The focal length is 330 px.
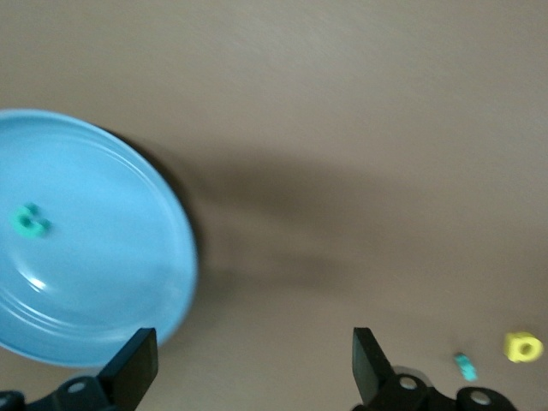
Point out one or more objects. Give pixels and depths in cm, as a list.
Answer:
- blue plate [128, 256]: 25.8 cm

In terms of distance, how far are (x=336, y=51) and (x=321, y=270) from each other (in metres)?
0.159

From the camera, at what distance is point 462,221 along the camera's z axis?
0.251 meters

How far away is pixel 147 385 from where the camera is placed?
0.140m

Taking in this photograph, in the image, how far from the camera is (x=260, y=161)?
0.239 m

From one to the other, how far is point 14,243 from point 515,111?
1.249 feet

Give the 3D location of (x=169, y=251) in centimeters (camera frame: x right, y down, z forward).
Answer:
(-8.2, 3.2, 25.3)

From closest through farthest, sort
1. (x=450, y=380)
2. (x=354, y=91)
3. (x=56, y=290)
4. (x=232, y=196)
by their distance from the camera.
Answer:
(x=354, y=91) < (x=232, y=196) < (x=56, y=290) < (x=450, y=380)

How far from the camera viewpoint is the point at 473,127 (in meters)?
0.229

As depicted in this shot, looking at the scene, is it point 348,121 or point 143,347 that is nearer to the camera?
point 143,347

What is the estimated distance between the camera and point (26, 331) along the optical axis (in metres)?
0.266

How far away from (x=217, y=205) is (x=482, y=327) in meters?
0.244

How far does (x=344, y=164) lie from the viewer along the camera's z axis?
9.41 inches

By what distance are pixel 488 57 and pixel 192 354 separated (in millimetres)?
322

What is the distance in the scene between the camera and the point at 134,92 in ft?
0.741

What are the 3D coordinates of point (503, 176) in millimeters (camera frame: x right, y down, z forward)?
(165, -24, 240)

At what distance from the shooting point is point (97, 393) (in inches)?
3.95

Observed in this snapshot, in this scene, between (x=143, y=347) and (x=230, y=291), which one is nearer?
(x=143, y=347)
